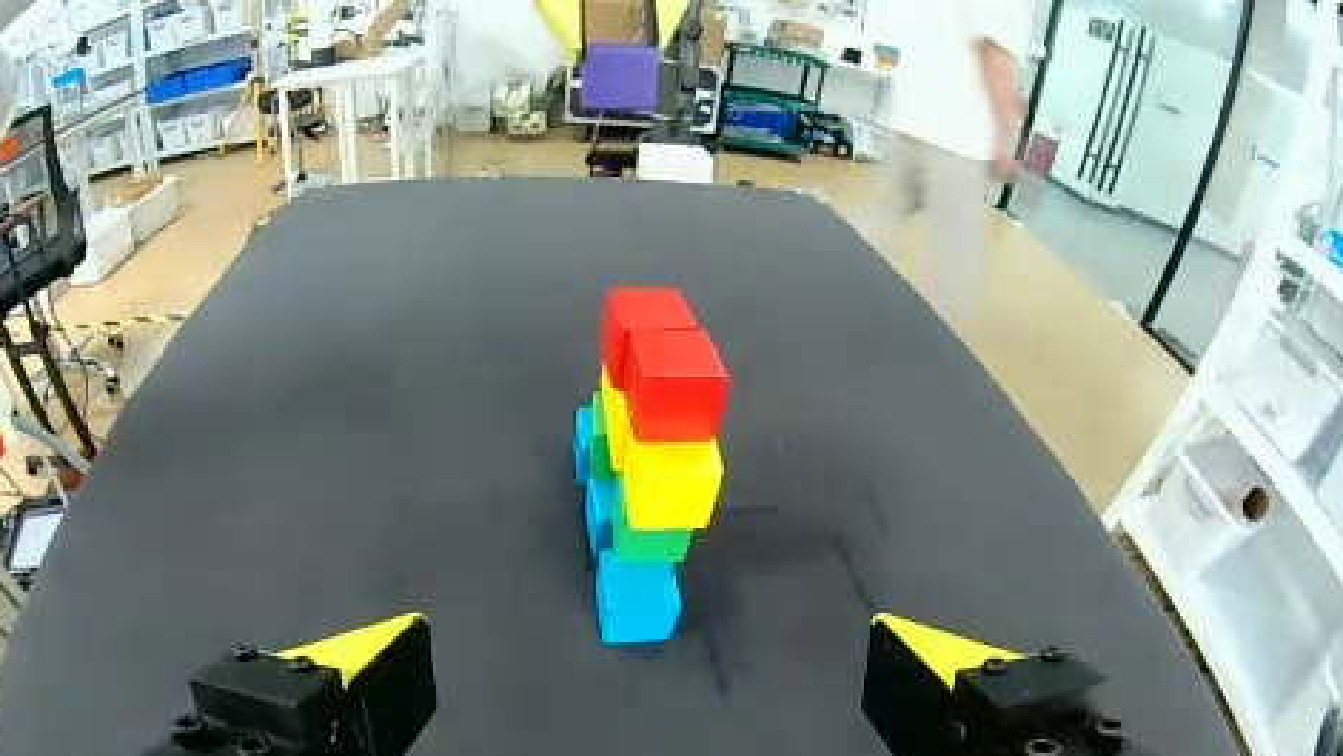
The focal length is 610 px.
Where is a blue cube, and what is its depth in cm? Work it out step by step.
Pixel: (637, 591)
Endpoints: (597, 596), (680, 596)
Size in the image = 680 − 597 = 83 px
Actual size ≈ 3.3 cm
Distance = focal length × actual size ÷ size in the image = 610 × 3.3 ÷ 83 = 24.3 cm
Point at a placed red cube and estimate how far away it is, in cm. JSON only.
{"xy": [637, 306], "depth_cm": 23.3}
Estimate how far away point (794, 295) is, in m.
0.522
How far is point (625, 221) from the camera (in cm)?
60.3
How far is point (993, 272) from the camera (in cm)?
278.8
